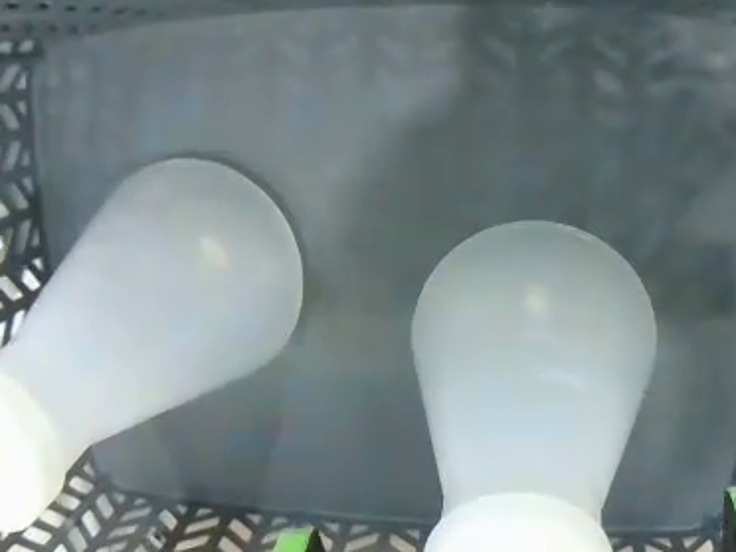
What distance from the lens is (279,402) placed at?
282 millimetres

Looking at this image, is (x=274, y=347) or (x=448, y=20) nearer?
(x=448, y=20)

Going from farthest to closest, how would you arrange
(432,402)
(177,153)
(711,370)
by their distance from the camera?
(177,153)
(711,370)
(432,402)

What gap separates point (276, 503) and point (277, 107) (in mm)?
164

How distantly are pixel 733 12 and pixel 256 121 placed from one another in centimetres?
16.3

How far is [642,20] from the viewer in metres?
0.211

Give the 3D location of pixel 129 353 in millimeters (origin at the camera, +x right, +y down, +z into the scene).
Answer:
(-64, 20, 184)

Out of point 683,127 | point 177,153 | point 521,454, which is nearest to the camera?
point 521,454

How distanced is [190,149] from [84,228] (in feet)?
0.201

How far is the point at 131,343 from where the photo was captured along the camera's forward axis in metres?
0.185

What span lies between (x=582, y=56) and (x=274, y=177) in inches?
4.51

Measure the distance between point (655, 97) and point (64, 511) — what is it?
288 mm

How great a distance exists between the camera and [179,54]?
0.820 feet

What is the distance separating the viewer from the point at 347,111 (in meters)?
0.243

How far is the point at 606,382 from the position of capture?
179mm

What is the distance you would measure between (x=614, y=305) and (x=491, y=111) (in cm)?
7.5

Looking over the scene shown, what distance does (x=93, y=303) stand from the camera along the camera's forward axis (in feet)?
0.593

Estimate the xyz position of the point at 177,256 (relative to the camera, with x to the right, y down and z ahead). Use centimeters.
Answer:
(-5.6, -0.6, 20.6)

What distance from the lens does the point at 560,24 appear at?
217mm

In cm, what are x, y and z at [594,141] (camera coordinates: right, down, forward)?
(7.4, -4.5, 22.7)

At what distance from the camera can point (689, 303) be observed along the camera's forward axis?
23.5 centimetres

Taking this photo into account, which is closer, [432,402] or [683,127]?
[432,402]
